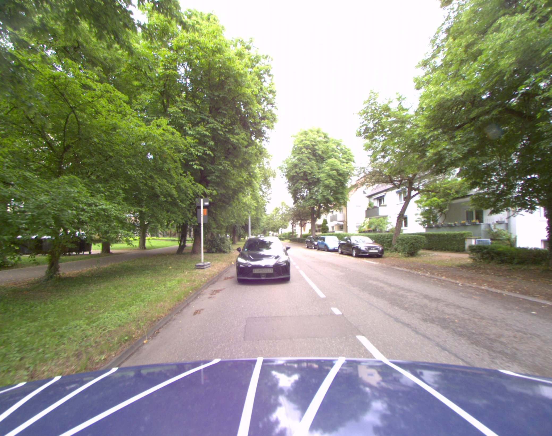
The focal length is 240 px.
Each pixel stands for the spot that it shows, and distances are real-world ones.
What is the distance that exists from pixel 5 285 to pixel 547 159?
51.8ft

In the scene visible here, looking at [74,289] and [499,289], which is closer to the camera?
[74,289]

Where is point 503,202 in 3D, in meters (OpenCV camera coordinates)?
(9.83, -0.59, 11.26)

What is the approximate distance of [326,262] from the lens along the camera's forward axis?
1431 centimetres

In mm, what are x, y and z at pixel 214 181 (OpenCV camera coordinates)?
(-2781, -1600, 10741)

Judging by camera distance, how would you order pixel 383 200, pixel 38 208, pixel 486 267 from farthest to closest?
pixel 383 200, pixel 486 267, pixel 38 208

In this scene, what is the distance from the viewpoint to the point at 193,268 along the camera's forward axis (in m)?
10.6

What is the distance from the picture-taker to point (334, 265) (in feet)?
41.6

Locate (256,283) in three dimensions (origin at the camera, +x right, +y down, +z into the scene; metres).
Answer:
(-0.73, 2.34, 8.40)

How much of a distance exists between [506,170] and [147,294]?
14.8 m

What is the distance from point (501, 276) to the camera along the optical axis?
905cm

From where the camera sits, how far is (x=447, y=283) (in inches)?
316

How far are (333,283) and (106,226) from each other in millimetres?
6847

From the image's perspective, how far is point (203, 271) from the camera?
31.7ft

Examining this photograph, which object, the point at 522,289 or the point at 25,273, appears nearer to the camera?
the point at 522,289

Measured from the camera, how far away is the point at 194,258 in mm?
13895

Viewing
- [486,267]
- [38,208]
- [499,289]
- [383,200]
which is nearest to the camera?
[38,208]

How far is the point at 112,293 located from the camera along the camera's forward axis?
5969 mm

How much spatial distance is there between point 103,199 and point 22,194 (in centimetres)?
149

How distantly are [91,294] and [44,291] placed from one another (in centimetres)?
142

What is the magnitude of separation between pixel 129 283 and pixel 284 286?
16.3ft

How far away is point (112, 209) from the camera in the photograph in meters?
5.70

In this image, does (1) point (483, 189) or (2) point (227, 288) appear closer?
(2) point (227, 288)
